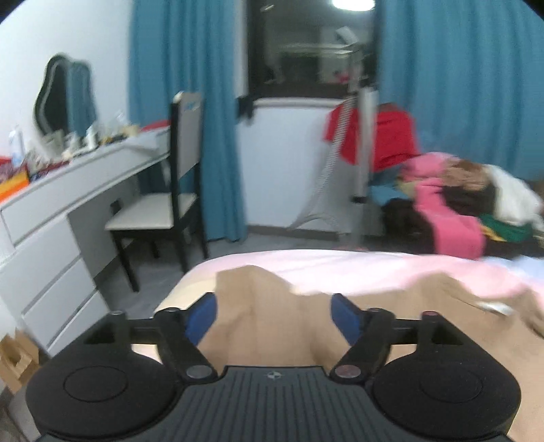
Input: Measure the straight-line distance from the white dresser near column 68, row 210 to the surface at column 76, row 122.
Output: about 608 mm
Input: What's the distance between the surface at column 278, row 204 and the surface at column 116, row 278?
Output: about 1086 mm
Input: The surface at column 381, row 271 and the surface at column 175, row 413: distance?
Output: about 335 mm
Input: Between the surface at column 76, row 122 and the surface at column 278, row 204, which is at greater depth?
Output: the surface at column 278, row 204
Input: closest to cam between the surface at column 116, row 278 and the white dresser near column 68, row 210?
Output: the white dresser near column 68, row 210
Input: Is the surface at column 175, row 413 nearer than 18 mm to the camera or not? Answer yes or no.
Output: no
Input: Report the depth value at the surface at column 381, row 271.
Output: about 331 mm
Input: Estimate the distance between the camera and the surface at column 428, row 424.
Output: about 36 mm
